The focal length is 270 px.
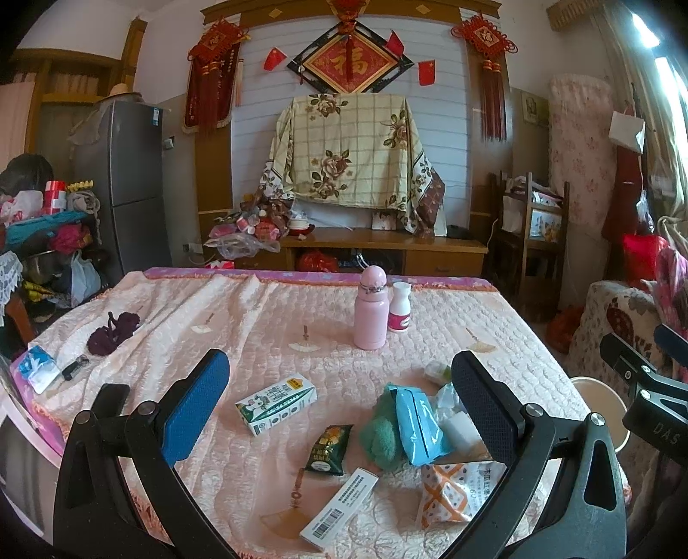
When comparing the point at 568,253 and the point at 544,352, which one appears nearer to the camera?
the point at 544,352

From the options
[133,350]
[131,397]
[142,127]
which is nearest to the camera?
[131,397]

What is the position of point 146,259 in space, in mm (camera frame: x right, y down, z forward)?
(-1377, -154, 1507)

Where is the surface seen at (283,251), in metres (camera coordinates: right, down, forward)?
(-0.345, -0.178, 1.566)

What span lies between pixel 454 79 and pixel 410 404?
80.78 inches

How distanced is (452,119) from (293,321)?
1.75 meters

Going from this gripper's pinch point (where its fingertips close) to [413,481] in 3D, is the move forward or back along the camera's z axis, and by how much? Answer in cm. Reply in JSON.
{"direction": "forward", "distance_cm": 12.4}

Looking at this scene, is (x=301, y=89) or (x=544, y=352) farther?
(x=301, y=89)

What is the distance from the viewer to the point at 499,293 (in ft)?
2.52

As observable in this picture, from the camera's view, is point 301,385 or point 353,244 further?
point 353,244

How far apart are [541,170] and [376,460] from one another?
7.428 ft

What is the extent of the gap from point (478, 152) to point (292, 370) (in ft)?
6.17

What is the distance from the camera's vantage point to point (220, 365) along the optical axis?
0.10 metres

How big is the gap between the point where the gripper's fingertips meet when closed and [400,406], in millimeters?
225

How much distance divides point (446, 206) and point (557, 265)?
90.1 cm

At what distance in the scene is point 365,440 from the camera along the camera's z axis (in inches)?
11.52

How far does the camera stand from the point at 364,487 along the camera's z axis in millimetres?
213

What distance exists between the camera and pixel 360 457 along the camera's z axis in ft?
0.97

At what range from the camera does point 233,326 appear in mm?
598

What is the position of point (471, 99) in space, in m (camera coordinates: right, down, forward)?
(0.938, -1.307, 1.410)

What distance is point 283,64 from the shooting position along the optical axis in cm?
141.9

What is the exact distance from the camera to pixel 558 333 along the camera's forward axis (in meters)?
1.09

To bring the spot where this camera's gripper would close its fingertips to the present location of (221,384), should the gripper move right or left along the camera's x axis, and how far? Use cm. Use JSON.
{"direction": "left", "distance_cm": 5.1}

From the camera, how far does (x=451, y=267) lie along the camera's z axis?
1.56 meters

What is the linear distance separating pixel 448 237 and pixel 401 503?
1715 millimetres

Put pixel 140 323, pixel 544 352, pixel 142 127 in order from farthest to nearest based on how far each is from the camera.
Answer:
1. pixel 142 127
2. pixel 140 323
3. pixel 544 352

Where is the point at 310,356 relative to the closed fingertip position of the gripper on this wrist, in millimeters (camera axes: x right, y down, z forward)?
(-60, 115, 376)
